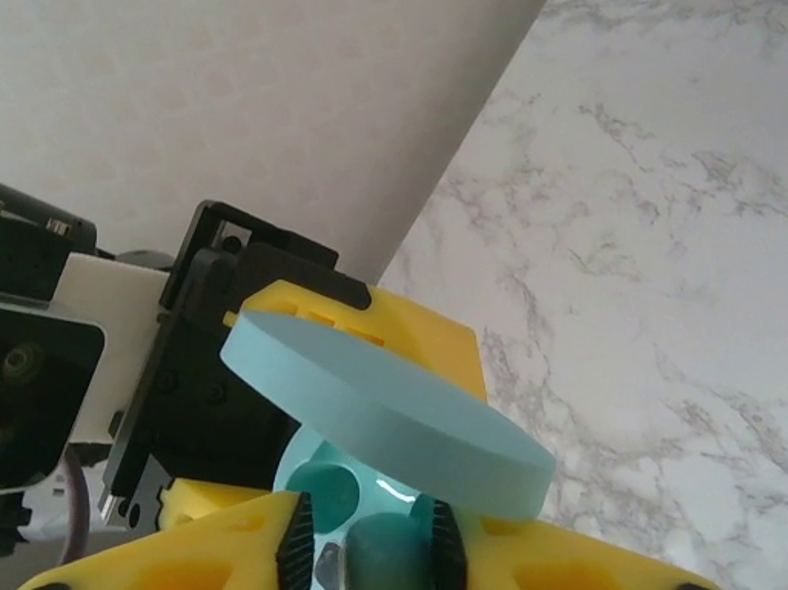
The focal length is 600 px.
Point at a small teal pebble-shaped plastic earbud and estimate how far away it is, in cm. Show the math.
Position in the image: (387, 570)
Edges: (341, 580), (430, 572)
Size in the image = √((430 - 341)² + (580 - 572)²) = 89 px
Actual size ≈ 1.3 cm
Distance from the camera = focal length · actual size / size in the image = 600 · 1.3 / 89 = 8.8 cm
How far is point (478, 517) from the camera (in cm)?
8.0
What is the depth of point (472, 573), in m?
0.067
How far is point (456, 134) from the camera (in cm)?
77.1
